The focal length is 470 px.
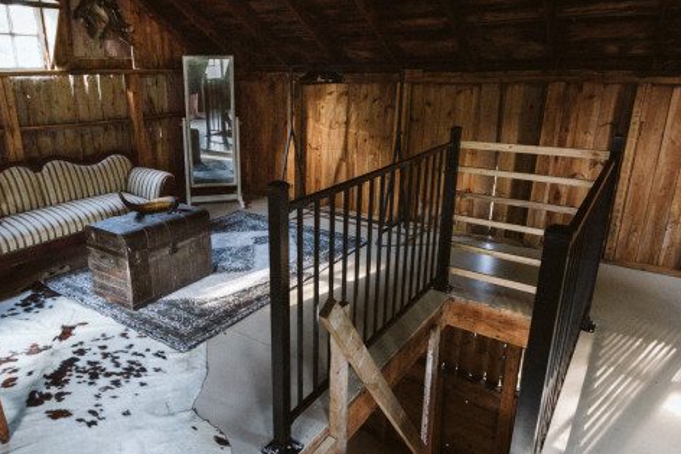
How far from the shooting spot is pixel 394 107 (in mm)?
5278

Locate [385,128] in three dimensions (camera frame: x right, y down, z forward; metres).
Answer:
(0.49, -1.11, 5.38)

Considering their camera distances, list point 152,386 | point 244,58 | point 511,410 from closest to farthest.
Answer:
1. point 152,386
2. point 511,410
3. point 244,58

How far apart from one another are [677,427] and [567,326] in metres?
0.95

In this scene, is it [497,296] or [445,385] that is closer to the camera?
[497,296]

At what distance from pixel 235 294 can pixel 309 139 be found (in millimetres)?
2824

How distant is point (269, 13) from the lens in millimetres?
5071

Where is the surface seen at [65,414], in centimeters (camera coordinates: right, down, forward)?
(-142, 97, 230)

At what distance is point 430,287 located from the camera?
368 centimetres

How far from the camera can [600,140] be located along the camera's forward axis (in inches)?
173

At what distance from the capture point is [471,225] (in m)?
5.17

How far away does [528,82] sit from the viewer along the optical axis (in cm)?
455

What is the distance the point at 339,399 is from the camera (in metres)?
2.07

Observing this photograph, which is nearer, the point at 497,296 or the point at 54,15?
the point at 497,296

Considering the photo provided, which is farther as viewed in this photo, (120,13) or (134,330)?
(120,13)

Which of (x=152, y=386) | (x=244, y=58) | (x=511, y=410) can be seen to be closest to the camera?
(x=152, y=386)

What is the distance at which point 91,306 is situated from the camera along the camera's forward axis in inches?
133

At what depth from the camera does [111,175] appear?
5079mm

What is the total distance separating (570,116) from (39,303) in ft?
15.6

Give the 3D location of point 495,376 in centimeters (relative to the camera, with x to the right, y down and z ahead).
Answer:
(144, 142, 469)

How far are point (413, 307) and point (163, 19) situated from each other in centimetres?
472

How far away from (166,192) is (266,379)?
296cm

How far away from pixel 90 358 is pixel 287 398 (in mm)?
1461
